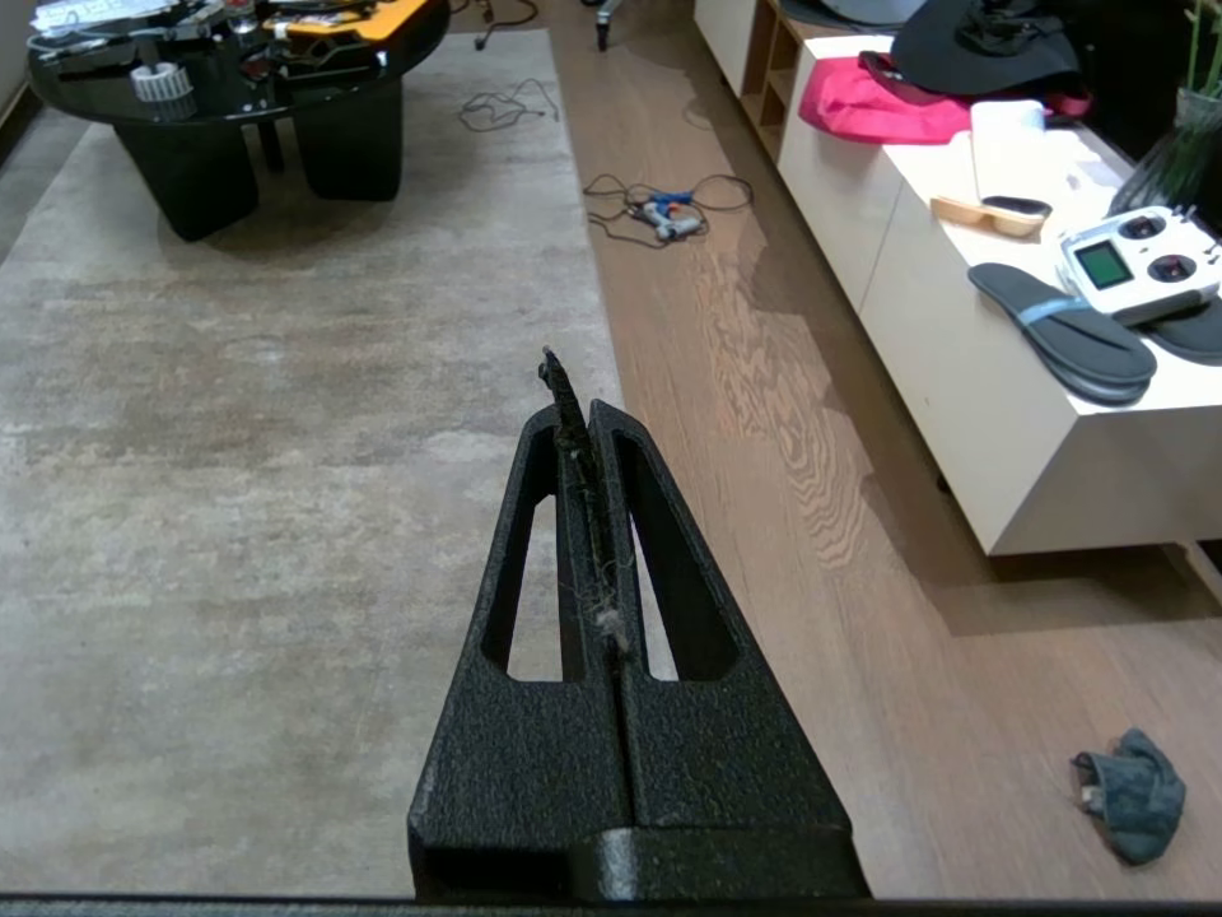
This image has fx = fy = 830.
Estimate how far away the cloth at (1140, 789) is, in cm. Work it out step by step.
Real size ≈ 12.4 cm
Opposite edges: (1094, 822), (1173, 767)
Apparent size = √((1173 − 1094)² + (822 − 767)²) = 96 px
Distance = focal length × real size ÷ apparent size = 830 × 12.4 ÷ 96 = 107.2 cm
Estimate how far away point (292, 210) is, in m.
2.079
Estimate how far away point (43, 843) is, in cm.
108.1
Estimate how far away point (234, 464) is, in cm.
151.3
